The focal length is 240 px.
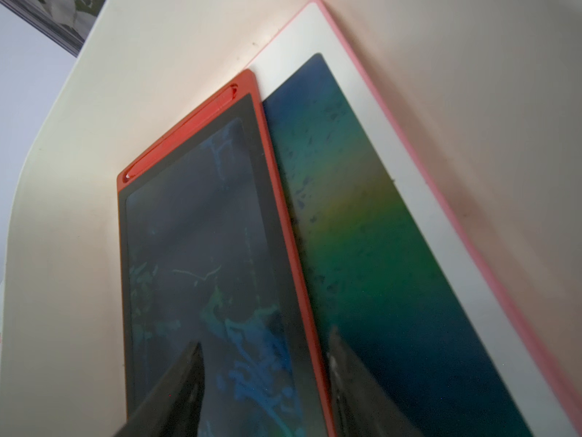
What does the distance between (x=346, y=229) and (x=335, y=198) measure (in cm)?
1.3

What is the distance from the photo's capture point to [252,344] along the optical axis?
0.373 ft

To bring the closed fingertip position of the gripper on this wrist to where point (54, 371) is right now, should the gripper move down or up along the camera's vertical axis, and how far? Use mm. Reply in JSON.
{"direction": "down", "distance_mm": 43}

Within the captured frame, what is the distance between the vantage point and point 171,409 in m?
0.063

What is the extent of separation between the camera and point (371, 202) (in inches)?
3.95

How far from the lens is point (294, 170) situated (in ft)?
0.387

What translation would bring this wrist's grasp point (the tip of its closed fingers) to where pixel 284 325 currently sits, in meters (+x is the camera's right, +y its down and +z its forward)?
(0.007, -0.006, 0.012)

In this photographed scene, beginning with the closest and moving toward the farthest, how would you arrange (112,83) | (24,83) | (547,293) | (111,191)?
(547,293), (112,83), (111,191), (24,83)

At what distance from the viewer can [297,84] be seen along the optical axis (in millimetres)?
123

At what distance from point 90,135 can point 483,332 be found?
0.230 m

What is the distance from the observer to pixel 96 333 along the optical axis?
16.8 centimetres

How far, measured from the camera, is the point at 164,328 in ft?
0.468

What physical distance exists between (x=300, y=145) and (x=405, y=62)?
0.190ft

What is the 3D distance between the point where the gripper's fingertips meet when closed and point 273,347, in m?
0.014

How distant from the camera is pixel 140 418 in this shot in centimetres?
5.8

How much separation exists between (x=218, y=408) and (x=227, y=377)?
15 mm

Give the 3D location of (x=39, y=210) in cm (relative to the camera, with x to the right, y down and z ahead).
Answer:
(-19.0, -0.5, 16.4)

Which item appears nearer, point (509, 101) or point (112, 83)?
point (509, 101)

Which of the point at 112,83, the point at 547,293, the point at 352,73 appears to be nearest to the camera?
the point at 547,293

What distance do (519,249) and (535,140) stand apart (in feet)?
0.117

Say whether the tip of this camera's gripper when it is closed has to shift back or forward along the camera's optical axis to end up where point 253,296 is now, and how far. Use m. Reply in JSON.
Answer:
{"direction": "forward", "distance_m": 0.021}

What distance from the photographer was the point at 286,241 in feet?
0.368

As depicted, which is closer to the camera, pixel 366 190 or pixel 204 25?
pixel 366 190

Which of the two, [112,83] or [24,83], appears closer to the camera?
[112,83]

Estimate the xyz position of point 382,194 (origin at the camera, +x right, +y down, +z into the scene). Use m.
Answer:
(0.034, -0.009, 0.099)

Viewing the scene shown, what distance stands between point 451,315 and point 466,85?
0.083 m

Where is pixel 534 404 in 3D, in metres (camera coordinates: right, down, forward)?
(0.065, 0.047, 0.075)
